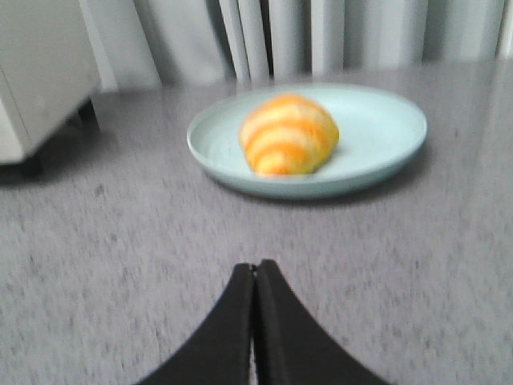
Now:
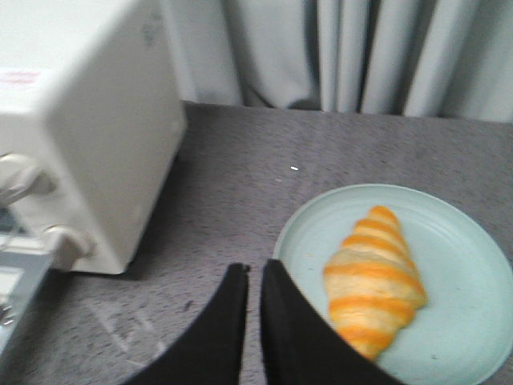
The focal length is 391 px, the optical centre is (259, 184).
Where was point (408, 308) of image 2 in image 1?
[320, 131]
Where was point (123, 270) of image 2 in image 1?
[23, 155]
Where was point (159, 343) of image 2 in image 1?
[65, 216]
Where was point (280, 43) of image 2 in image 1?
[190, 24]
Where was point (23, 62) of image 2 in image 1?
out of view
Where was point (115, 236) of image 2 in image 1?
[13, 100]
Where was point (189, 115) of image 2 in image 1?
[110, 96]
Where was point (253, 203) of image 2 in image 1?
[172, 129]
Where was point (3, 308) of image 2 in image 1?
out of view
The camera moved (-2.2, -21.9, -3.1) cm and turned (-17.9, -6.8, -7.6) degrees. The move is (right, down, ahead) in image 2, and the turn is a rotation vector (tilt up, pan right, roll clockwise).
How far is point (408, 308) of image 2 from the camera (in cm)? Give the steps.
In image 1: (320, 131)
Lens distortion: small
Without the rotation = (320, 131) rotated by (17.9, 6.8, 7.6) degrees = (394, 7)
Shift in y = 7 - 308 = -301 px
Pixels from centre = 7 - 184 = -177 px
Depth = (focal length * move down - pixels from centre * move ahead) / shift = (391 * (-21.9) - (-177) * (-3.1)) / (-301) = (-8562.9 - 548.7) / (-301) = -9111.6 / (-301) = 30.3 cm
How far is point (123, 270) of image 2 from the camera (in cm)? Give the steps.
In image 1: (23, 155)
Lens distortion: small
Without the rotation = (23, 155) rotated by (17.9, 6.8, 7.6) degrees = (80, 1)
Shift in y = 1 - 270 = -269 px
Pixels from centre = 1 - 184 = -183 px
Depth = (focal length * move down - pixels from centre * move ahead) / shift = (391 * (-21.9) - (-183) * (-3.1)) / (-269) = (-8562.9 - 567.3) / (-269) = -9130.2 / (-269) = 33.9 cm
